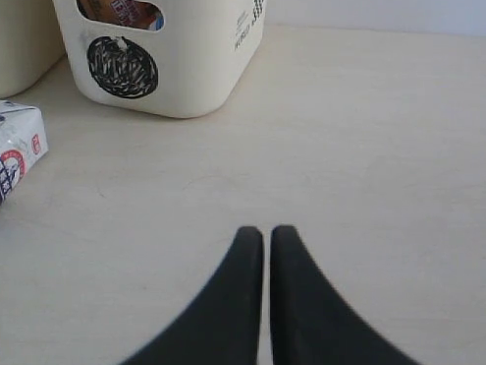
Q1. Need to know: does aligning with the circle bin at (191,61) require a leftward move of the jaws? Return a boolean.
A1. True

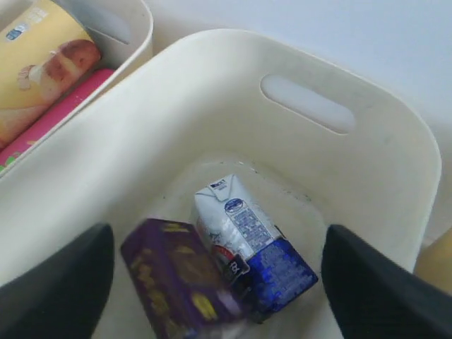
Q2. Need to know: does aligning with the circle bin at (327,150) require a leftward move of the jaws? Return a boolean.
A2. False

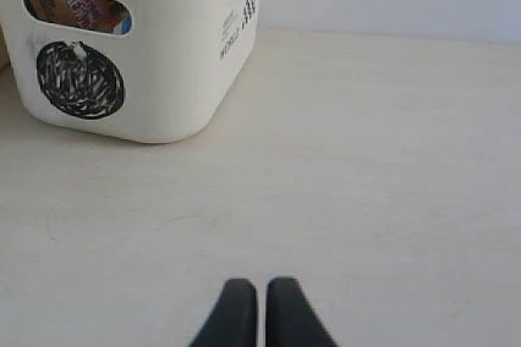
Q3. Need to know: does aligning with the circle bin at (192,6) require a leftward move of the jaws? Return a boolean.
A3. True

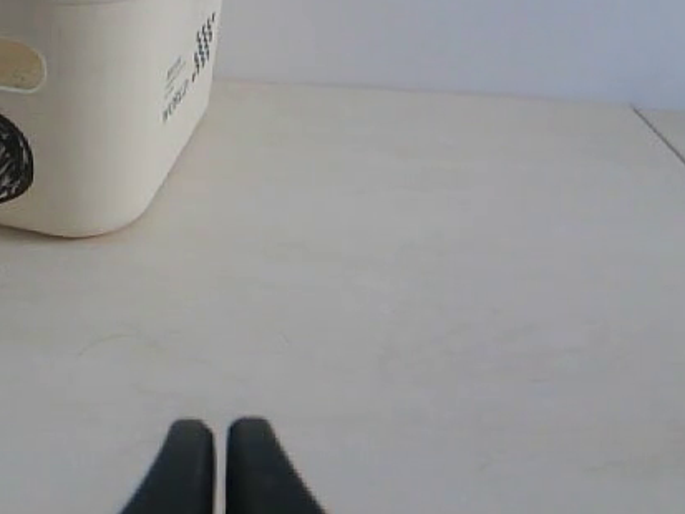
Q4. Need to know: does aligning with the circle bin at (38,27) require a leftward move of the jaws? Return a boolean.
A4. True

